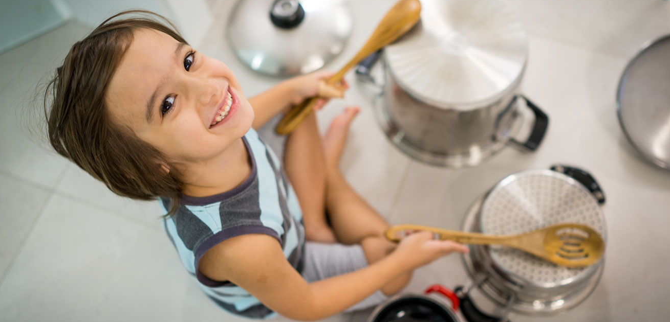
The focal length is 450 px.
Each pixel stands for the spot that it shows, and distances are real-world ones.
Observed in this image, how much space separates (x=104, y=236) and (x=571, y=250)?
0.91 m

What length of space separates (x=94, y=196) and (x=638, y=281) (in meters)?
1.13

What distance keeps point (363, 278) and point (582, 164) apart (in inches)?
23.2

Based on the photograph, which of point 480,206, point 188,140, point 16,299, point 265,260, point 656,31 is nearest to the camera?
point 188,140

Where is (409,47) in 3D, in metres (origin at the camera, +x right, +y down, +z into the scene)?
(0.13, -0.21, 0.81)

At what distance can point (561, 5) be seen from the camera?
3.67 feet

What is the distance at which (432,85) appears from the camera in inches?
30.6

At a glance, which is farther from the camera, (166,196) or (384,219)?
(384,219)

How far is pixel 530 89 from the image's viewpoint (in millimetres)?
1050

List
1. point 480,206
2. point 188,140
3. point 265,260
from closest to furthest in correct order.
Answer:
point 188,140, point 265,260, point 480,206

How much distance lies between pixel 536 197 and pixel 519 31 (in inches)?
11.6

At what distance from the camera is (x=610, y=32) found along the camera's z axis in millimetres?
1081

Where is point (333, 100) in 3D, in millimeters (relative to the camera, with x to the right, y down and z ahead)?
(-3, -146, 1084)

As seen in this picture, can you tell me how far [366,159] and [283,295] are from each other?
0.47 metres

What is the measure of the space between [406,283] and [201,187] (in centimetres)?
44

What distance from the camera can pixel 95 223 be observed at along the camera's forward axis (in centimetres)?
96

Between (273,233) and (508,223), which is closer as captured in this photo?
(273,233)

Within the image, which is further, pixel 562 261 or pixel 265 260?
pixel 562 261

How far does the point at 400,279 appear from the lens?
80 centimetres

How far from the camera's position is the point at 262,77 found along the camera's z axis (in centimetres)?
110

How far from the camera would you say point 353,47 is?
1.13 metres

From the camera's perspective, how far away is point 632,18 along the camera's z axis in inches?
42.7

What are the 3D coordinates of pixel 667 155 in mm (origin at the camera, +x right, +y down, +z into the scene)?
(674, -11, 907)
